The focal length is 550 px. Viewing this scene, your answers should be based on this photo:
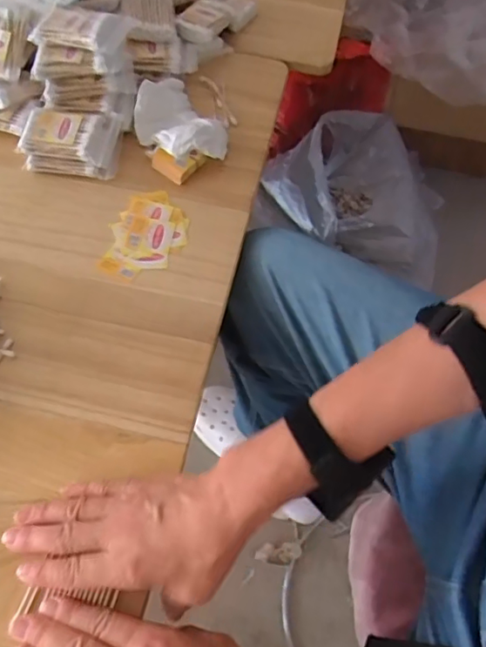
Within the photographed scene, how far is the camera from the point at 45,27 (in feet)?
1.81

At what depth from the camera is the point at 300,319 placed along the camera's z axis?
0.53 m

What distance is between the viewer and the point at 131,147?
597 mm

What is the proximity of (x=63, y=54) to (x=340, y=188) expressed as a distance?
59.9cm

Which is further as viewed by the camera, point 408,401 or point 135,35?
point 135,35

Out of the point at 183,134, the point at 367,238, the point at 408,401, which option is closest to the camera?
the point at 408,401

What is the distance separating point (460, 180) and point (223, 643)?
1.15 metres

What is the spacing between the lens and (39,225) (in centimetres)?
55.0

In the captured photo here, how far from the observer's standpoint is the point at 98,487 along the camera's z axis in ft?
1.39

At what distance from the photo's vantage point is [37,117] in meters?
0.56

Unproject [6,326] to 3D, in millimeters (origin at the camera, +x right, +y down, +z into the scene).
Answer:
(-212, 2, 496)

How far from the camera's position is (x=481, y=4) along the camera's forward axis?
0.90 meters

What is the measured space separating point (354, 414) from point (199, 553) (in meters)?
0.14

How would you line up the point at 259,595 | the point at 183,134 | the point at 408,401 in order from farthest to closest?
the point at 259,595
the point at 183,134
the point at 408,401

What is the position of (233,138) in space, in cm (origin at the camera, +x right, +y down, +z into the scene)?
(-1.0, -20.5, 60.7)

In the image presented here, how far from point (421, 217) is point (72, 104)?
23.86 inches

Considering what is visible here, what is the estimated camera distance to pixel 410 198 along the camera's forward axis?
3.149 ft

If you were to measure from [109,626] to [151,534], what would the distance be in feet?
0.23

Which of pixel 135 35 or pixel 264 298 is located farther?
pixel 135 35

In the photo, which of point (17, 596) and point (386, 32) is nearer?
point (17, 596)

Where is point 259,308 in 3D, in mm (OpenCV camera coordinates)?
(17, -15, 555)

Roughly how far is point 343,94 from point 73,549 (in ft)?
3.27

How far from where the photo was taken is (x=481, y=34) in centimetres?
92.1
